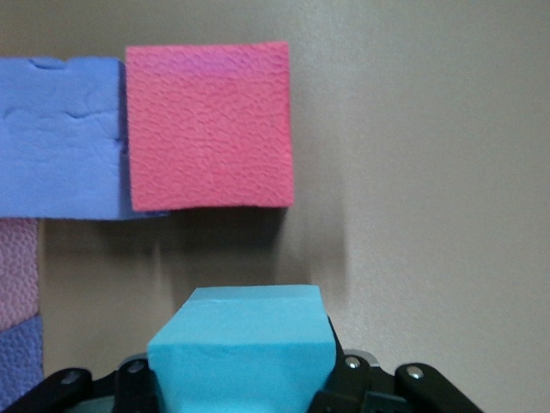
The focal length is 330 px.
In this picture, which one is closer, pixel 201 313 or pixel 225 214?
pixel 201 313

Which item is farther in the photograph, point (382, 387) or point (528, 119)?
point (528, 119)

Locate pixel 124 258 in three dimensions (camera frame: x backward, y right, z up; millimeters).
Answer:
(-181, -84, -28)

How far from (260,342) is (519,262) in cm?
15.7

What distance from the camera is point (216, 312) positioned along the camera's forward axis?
0.124 metres

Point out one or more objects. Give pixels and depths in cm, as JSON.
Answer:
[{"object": "light-blue foam cube", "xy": [245, 348], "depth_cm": 10.0}]

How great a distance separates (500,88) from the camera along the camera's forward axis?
176mm

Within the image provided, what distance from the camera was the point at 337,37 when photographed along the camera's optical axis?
177 millimetres

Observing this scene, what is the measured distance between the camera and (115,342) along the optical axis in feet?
0.597

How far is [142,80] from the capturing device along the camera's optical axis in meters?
0.126

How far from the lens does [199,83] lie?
0.414ft

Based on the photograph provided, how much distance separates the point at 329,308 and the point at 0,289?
16.6 cm

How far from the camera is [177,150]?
12.7cm

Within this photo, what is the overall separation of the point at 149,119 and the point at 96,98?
0.078 ft

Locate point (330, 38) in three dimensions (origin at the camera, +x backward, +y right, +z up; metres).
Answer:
(-0.177, 0.028, 0.091)

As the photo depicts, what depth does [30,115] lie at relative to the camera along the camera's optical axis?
0.422 ft

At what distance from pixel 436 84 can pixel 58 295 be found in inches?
9.28
